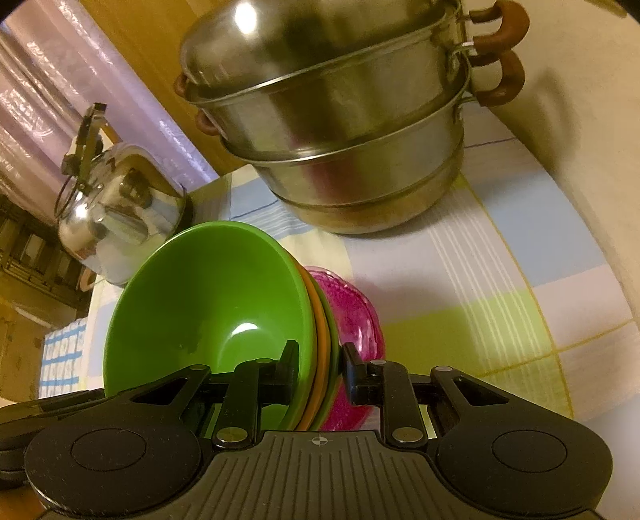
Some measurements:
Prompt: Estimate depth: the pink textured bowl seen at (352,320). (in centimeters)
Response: 26.0 cm

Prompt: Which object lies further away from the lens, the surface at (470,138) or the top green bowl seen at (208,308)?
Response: The surface at (470,138)

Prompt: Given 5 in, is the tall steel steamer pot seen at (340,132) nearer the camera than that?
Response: No

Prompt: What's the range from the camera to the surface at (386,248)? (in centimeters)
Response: 33.8 cm

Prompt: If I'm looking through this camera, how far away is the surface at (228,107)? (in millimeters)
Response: 218 mm

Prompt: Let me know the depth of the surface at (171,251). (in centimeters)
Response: 17.6 cm

